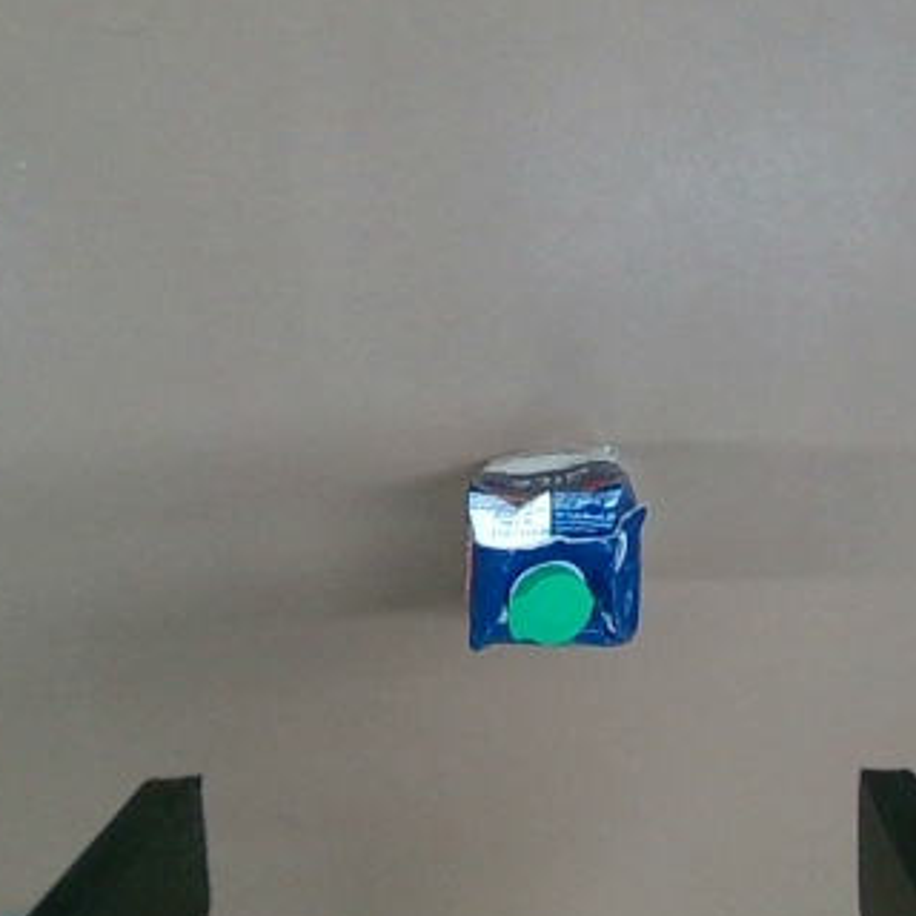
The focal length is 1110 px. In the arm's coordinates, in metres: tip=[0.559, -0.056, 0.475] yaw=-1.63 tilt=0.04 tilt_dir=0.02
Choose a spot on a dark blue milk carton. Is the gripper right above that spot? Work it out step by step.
Dark blue milk carton: at (556, 513)
Spot straight below the gripper: (580, 429)
Error right in the picture ≈ -0.006 m
Error up in the picture ≈ -0.012 m
Picture right, in the arm's axes = (cos(yaw), sin(yaw)) = (cos(-1.63), sin(-1.63)) = (-0.059, -0.998)
Picture up, in the arm's axes = (-sin(yaw), cos(yaw)) = (0.998, -0.059)
Move = error right · picture right + error up · picture up = -0.006 · (-0.059, -0.998) + (-0.012) · (0.998, -0.059) = (-0.012, 0.007) m
Target = tip + move = (0.559, -0.056) + (-0.012, 0.007) = (0.547, -0.049) m
Length of the move = √((-0.012)² + 0.007²) = 0.014 m
Lined up (within 0.02 m)? 0.014 < 0.02, so yes
